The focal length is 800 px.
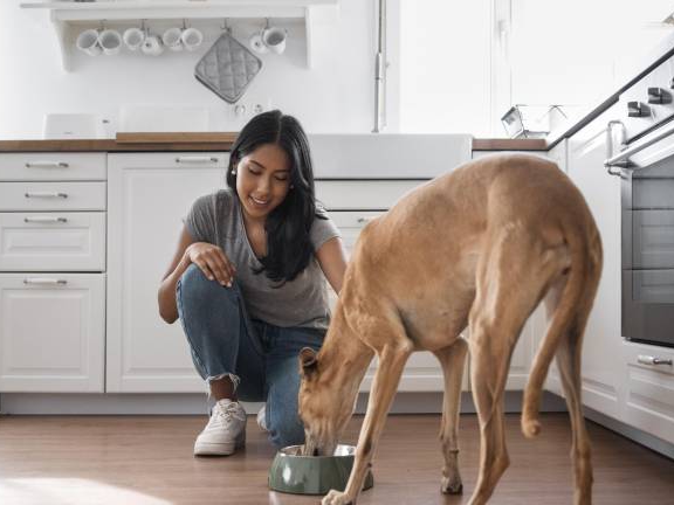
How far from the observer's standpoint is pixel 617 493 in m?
1.69

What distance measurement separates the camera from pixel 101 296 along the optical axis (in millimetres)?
2995

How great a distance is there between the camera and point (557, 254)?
1.13 metres

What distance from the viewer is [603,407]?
228cm

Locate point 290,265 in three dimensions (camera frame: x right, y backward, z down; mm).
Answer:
(-122, -2114, 36)

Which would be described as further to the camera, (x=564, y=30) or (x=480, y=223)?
(x=564, y=30)

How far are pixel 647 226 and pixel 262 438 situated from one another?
4.21ft

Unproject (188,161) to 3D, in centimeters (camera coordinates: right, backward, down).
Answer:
(-56, -302, -34)

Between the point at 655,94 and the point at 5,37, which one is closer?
the point at 655,94

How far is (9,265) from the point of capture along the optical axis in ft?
9.83

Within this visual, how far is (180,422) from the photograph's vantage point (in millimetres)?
2853

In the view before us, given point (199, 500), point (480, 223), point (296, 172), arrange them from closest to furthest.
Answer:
point (480, 223), point (199, 500), point (296, 172)

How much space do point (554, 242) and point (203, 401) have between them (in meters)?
2.20

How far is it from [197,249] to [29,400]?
1412 millimetres

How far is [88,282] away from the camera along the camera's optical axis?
300cm

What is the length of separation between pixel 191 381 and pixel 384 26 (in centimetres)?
194

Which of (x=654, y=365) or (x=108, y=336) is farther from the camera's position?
(x=108, y=336)

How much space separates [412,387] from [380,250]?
1.66 m

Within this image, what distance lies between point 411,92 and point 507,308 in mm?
2999

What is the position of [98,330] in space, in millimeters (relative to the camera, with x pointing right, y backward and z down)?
(-891, -2990, 291)

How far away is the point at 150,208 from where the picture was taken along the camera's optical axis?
301cm

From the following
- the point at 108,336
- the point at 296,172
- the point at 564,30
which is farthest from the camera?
the point at 564,30

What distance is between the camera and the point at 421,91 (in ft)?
13.1
